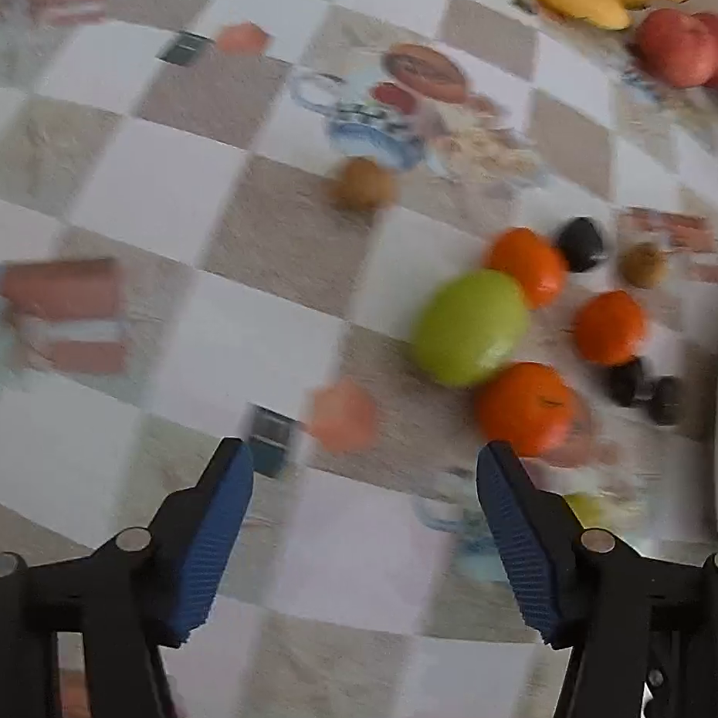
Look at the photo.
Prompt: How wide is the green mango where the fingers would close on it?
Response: 1.4 inches.

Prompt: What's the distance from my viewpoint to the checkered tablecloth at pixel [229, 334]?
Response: 7.2 inches.

